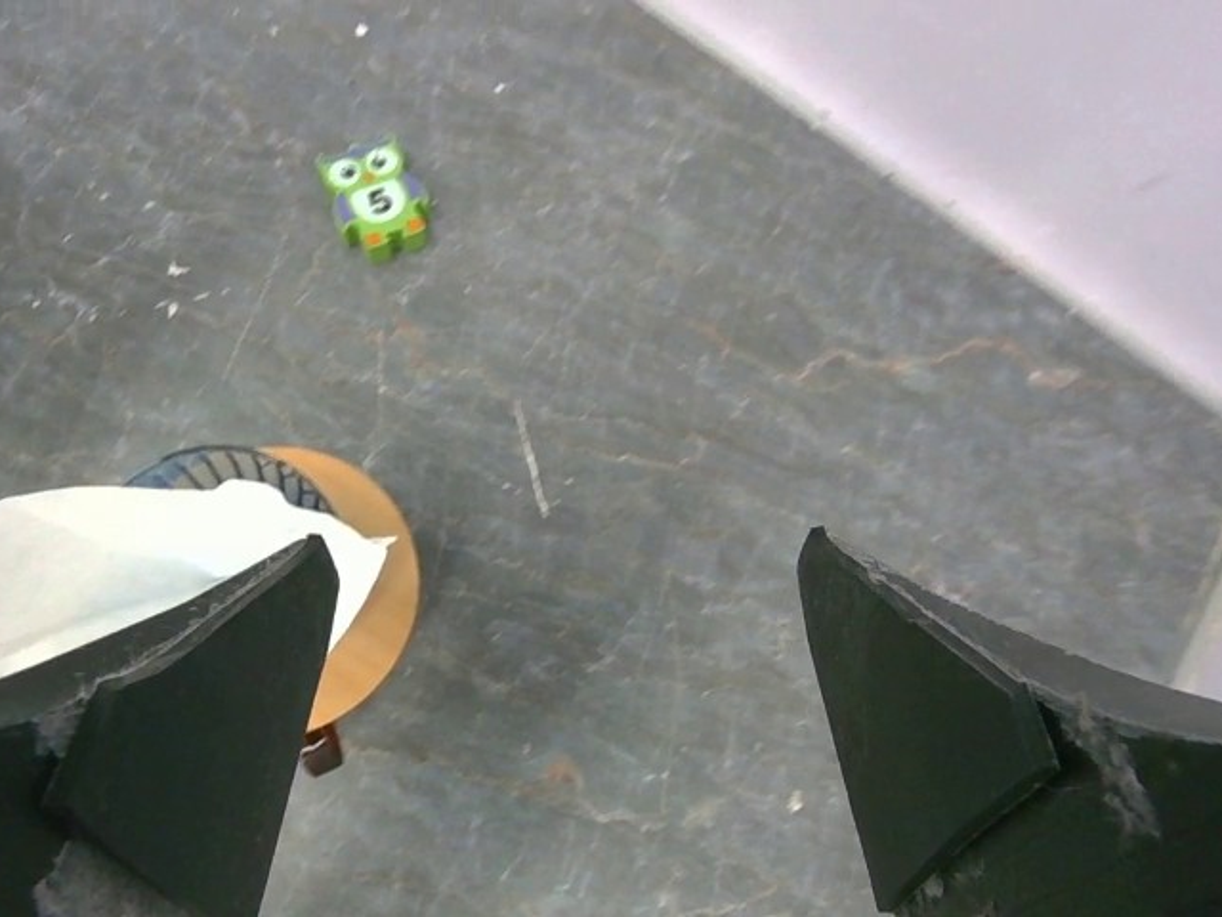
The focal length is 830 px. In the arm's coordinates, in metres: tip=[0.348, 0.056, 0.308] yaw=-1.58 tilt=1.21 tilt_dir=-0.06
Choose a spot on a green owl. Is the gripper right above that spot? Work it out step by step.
Green owl: pixel (379, 195)
Spot straight below the gripper: (488, 668)
Error right in the picture ≈ -0.074 m
Error up in the picture ≈ 0.266 m
Picture right, in the arm's axes = (cos(yaw), sin(yaw)) = (cos(-1.58), sin(-1.58)) = (-0.009, -1.000)
Picture up, in the arm's axes = (-sin(yaw), cos(yaw)) = (1.000, -0.009)
Move = error right * picture right + error up * picture up = -0.074 * (-0.009, -1.000) + 0.266 * (1.000, -0.009) = (0.267, 0.072) m
New position = tip + move = (0.348, 0.056) + (0.267, 0.072) = (0.615, 0.128) m
Length of the move = sqrt(0.267^2 + 0.072^2) = 0.277 m
Lined up (within 0.02 m)? 0.277 >= 0.02, so no
